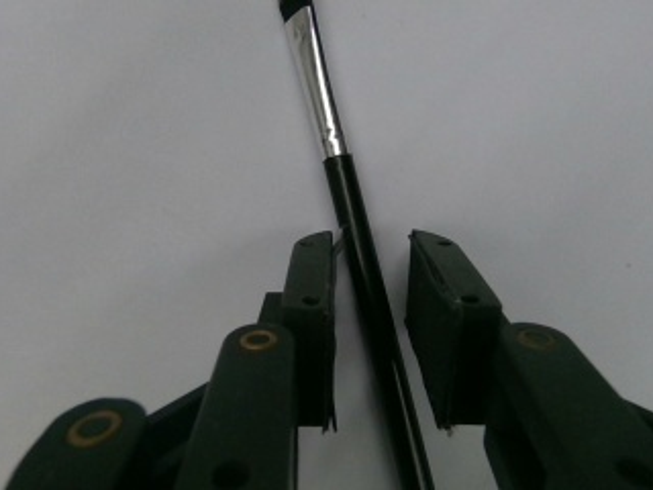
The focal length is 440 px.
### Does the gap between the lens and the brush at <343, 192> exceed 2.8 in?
Yes.

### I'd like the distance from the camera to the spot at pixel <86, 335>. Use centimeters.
10.9 cm.

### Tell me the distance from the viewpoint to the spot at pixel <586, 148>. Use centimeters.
11.4 cm.

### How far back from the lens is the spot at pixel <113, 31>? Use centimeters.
11.8 cm.

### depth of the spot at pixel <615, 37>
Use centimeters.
11.7 cm.

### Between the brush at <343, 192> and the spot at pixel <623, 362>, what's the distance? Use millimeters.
81 mm.

